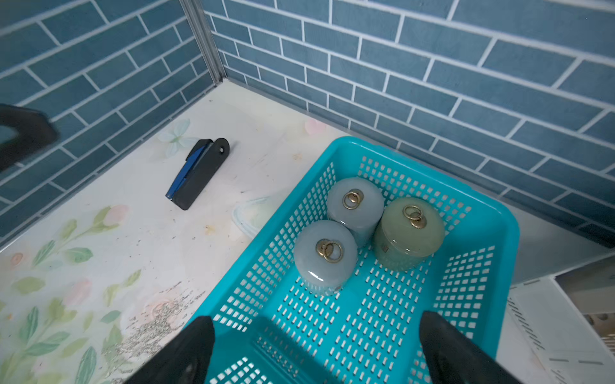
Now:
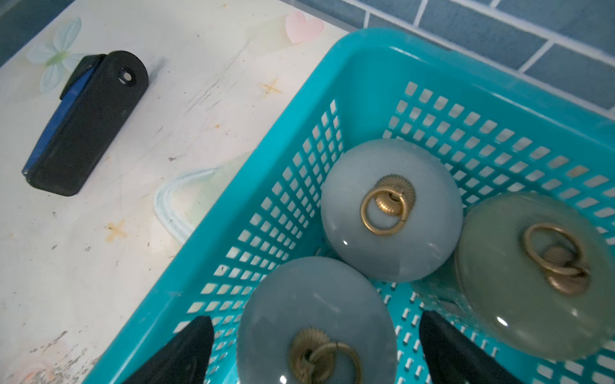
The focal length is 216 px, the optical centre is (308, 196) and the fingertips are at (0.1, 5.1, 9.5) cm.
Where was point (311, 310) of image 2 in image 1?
[324, 233]
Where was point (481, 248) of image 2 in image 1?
[389, 215]
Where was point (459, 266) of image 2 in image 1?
[382, 224]
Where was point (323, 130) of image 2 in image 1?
[327, 173]
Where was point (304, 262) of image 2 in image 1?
[320, 221]
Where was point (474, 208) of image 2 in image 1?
[389, 204]
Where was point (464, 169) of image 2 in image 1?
[387, 190]
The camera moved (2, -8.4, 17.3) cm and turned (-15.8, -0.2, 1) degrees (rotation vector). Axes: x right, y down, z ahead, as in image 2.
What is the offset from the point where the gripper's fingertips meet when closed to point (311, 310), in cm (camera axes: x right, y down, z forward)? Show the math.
In image 1: (324, 233)
Lens distortion: small
Corrected for the turn = (324, 233) rotated by (15.8, 0.2, -1) degrees = (325, 173)
Parallax in y = 173 - 310 = -137 px
Pixels from centre = 173 - 196 = -23 px
Depth = (focal length × move down - pixels from centre × move ahead) / parallax = (216 × (-8.4) - (-23) × 17.3) / (-137) = (-1814.4 - (-397.9)) / (-137) = -1416.5 / (-137) = 10.3 cm
Right of the camera ≈ 0.2 cm
Down from the camera ≈ 5.1 cm
From the fingertips = (right, down, depth) - fingertips = (0.2, 5.1, 10.3) - (0.1, 5.1, 9.5) = (0.1, 0.0, 0.8) cm
Between the fingers? maybe
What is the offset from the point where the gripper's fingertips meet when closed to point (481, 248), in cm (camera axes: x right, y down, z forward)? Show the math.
In image 1: (389, 215)
Lens distortion: small
Corrected for the turn = (389, 215) rotated by (15.8, 0.2, -1) degrees = (391, 153)
Parallax in y = 153 - 248 = -95 px
Pixels from centre = 153 - 196 = -43 px
Depth = (focal length × move down - pixels from centre × move ahead) / parallax = (216 × (-8.4) - (-43) × 17.3) / (-95) = (-1814.4 - (-743.9)) / (-95) = -1070.5 / (-95) = 11.3 cm
Right of the camera ≈ 9.1 cm
Down from the camera ≈ 2.5 cm
From the fingertips = (right, down, depth) - fingertips = (9.1, 2.5, 11.3) - (0.1, 5.1, 9.5) = (9.0, -2.6, 1.8) cm
Between the fingers? no
